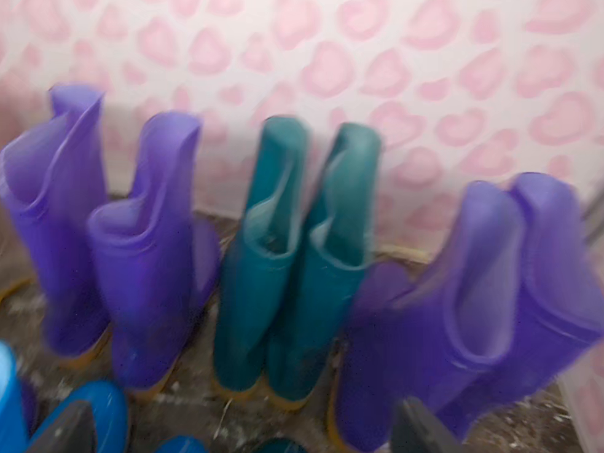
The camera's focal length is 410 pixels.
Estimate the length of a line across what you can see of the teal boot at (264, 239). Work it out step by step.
Actual size ≈ 29.0 cm
Endpoints: (220, 393), (299, 120)
Apparent size = √((299 − 220)² + (393 − 120)²) = 284 px
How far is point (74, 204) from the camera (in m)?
0.349
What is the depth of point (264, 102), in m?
0.586
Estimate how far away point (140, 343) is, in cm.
38.9
